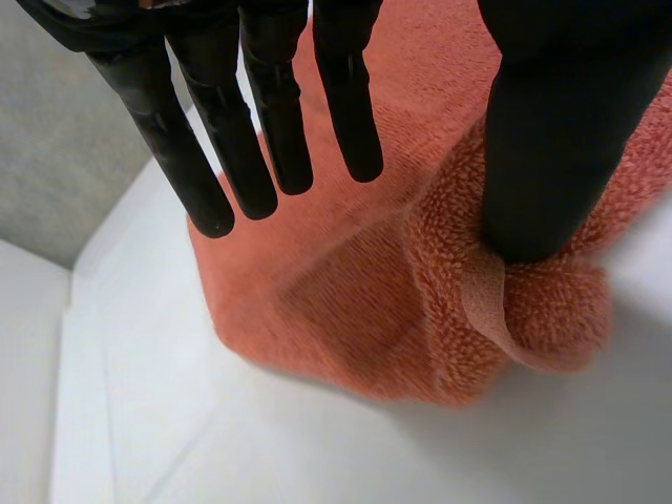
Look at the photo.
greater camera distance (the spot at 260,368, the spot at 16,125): the spot at 16,125
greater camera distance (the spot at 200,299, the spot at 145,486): the spot at 200,299
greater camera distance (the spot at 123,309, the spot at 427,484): the spot at 123,309
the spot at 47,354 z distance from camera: 17.3 in
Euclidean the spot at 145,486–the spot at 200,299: 4.7 in
